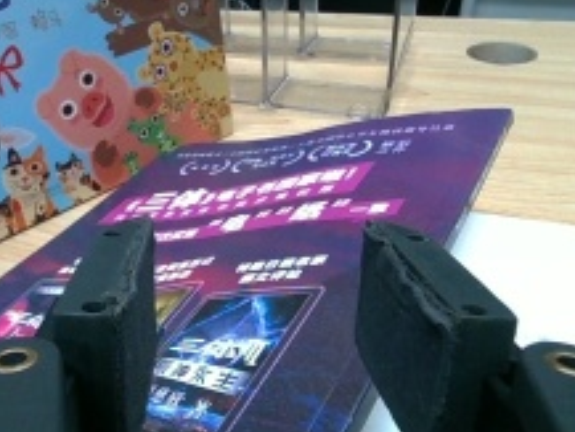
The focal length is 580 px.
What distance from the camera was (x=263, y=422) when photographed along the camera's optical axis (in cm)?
13.2

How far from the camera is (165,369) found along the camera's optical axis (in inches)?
6.19

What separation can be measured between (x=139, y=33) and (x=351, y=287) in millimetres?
201

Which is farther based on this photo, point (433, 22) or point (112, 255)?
point (433, 22)

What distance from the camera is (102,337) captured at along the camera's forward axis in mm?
71

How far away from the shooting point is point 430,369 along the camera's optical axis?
79 mm

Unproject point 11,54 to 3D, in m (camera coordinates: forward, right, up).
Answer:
(0.253, -0.126, 0.075)

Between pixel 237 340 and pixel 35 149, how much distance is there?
0.576 feet

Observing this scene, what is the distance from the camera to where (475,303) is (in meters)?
0.078

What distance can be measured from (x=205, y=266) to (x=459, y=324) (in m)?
0.138

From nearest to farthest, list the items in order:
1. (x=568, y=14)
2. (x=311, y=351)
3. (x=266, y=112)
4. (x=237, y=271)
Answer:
1. (x=311, y=351)
2. (x=237, y=271)
3. (x=266, y=112)
4. (x=568, y=14)

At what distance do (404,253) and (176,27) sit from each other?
259 mm

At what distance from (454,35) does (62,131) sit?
0.351 metres

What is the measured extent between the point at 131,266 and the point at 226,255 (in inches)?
4.63

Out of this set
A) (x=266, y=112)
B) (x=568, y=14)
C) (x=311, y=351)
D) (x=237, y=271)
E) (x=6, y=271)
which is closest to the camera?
(x=311, y=351)

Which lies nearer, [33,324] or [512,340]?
[512,340]

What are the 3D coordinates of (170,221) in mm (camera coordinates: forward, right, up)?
(247, -51, -2)

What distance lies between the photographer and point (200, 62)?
0.334m

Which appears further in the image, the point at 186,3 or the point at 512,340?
the point at 186,3

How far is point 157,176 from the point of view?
0.303 meters

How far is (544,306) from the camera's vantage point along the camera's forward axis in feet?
0.614

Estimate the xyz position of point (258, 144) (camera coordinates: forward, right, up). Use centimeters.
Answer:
(29.5, -1.6, 3.6)

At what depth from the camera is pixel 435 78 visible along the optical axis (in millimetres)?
434
